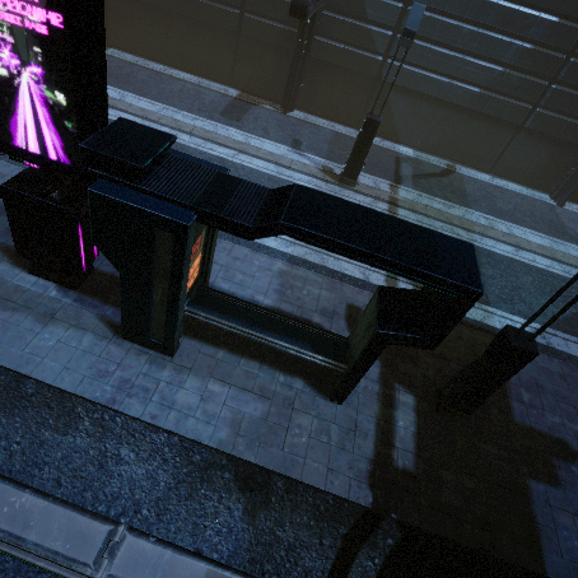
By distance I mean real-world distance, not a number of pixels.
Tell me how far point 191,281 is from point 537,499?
759 centimetres

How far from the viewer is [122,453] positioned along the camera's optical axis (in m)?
7.32

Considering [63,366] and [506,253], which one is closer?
[63,366]

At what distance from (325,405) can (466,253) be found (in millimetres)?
3980

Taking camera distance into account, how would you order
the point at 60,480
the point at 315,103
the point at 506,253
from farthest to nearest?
1. the point at 315,103
2. the point at 506,253
3. the point at 60,480

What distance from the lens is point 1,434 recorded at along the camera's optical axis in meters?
7.18

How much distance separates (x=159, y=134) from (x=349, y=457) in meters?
6.46

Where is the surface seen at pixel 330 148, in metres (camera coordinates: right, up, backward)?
(1.61, 5.60, -15.66)

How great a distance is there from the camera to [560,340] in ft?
37.5

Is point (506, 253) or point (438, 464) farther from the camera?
point (506, 253)

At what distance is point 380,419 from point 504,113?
1363 centimetres

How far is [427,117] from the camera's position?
1658 centimetres

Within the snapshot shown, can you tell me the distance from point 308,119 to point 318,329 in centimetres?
1188

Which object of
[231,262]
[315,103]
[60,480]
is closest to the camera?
[60,480]

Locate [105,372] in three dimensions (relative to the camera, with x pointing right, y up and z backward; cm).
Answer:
(-338, -149, -750)

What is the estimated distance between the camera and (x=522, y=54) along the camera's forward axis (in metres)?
14.2

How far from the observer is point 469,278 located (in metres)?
5.82

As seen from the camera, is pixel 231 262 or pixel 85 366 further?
pixel 231 262

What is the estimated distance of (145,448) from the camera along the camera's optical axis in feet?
24.0

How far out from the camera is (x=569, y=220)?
54.1 ft

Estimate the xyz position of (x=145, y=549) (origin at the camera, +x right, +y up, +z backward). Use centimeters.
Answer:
(-213, -379, -637)

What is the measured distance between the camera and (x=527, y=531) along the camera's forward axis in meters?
7.78

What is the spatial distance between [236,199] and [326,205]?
1.39m
